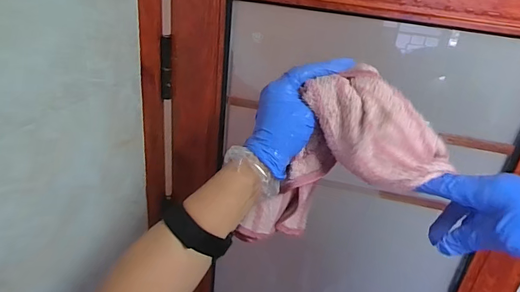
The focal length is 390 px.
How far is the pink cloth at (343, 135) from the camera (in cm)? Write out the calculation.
Endpoints: (235, 233), (447, 152)
Physical span: about 24.1 cm
Span in the image = sqrt((447 - 235)^2 + (233 - 152)^2) = 227 px
Depth = focal length * physical span / span in the image = 390 * 24.1 / 227 = 41.4 cm
